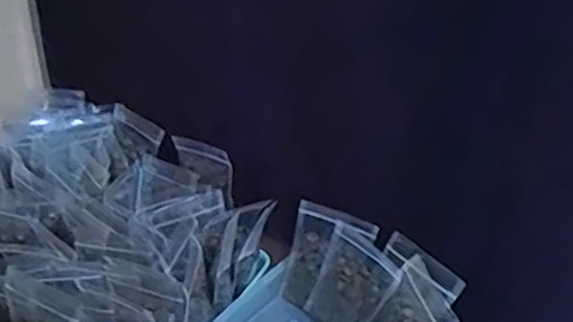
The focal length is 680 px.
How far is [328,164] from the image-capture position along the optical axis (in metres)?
0.934

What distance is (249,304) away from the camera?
2.910 ft

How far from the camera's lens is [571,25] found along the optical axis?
817 mm

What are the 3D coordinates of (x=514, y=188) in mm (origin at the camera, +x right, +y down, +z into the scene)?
(282, 34, 888)

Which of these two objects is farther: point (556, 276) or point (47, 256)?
point (556, 276)

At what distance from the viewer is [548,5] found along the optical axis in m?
0.813

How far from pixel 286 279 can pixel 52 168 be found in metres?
0.364

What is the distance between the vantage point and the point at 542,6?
2.672ft

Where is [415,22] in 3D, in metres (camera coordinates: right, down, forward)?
(0.152, -0.166, 0.845)

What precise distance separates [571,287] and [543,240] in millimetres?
65

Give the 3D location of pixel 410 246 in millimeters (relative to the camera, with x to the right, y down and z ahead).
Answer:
(141, 99, 810)

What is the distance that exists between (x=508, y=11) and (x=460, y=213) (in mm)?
256

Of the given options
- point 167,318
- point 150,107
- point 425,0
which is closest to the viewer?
point 167,318

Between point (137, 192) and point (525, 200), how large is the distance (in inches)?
19.30

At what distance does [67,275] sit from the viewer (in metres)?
0.772

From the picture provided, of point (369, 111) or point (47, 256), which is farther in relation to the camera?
point (369, 111)

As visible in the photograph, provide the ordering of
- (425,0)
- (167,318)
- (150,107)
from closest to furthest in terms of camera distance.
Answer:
(167,318)
(425,0)
(150,107)

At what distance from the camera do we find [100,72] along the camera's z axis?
1059 millimetres

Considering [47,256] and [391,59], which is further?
[391,59]

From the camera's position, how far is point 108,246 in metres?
0.807

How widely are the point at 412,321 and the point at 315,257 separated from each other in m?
0.146

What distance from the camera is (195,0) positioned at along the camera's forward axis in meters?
1.091

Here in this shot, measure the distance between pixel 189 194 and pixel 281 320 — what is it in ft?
0.669
